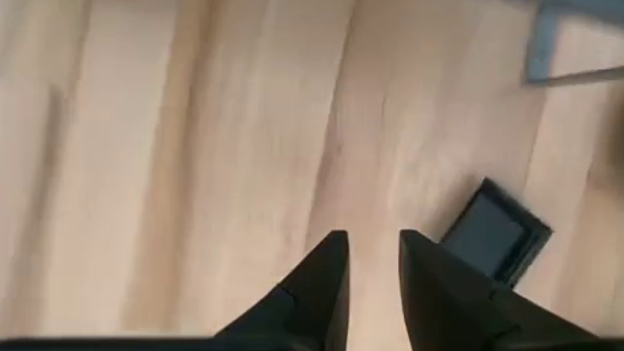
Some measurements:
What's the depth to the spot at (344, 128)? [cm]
It's 26.3 centimetres away.
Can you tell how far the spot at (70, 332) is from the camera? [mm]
Close to 250 millimetres.
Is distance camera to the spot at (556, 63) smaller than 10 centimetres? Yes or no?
No
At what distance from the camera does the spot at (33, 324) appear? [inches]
9.7 inches, roughly.
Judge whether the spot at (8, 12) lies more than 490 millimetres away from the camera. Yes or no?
No
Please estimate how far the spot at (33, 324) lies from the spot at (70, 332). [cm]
roughly 1.9 centimetres
